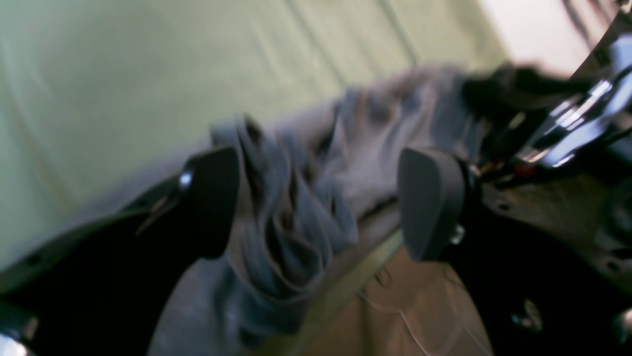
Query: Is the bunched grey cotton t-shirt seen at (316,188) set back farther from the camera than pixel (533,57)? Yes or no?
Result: no
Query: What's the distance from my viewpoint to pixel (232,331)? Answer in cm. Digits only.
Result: 16
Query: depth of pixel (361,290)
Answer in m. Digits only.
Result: 0.20
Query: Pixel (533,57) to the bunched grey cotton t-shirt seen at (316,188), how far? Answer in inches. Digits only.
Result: 17
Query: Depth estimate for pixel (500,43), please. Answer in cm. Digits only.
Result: 37
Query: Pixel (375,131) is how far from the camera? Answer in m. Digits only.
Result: 0.24
